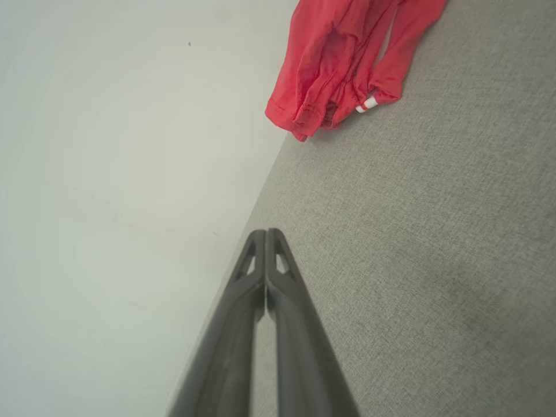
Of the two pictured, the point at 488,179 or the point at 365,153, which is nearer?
the point at 488,179

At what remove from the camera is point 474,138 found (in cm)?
14.0

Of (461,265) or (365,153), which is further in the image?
(365,153)

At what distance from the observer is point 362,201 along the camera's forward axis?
0.198 meters

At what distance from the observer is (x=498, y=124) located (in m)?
0.131

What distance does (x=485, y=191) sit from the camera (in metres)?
0.127

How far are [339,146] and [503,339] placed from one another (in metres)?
0.186

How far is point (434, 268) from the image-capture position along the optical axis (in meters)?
0.135

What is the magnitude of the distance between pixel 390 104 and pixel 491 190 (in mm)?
112

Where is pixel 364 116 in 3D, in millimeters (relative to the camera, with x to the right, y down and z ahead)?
(72, -77, 237)

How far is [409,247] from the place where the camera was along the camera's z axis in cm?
15.2

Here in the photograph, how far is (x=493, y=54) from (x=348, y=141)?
114mm

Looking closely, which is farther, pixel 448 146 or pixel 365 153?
pixel 365 153

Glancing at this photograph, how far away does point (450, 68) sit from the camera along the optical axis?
0.561 feet

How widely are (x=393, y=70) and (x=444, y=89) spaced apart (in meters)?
0.044

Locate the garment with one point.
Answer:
[346, 58]

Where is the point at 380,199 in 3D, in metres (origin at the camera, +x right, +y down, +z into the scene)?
(0.065, -0.006, 0.183)

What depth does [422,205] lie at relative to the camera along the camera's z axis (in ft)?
0.505
